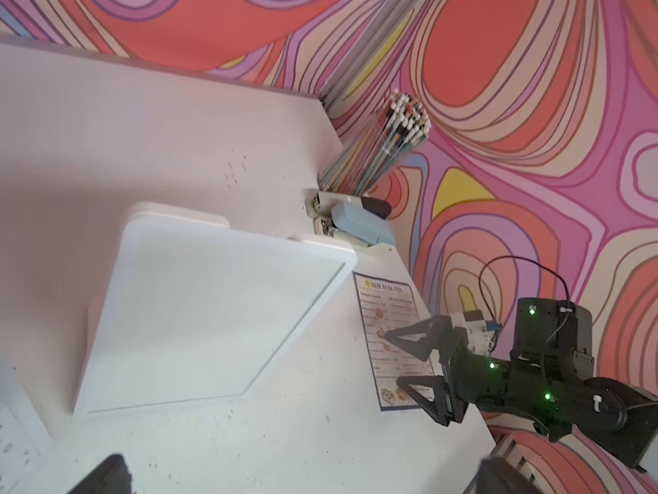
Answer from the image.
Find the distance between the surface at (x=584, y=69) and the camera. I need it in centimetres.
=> 55.8 cm
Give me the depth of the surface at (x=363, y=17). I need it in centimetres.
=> 72.2 cm
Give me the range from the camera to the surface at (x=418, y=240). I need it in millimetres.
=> 757 mm
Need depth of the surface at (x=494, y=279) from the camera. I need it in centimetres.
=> 66.7 cm
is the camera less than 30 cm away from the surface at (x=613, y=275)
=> no
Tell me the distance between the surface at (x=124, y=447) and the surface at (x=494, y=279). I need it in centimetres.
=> 60.3 cm
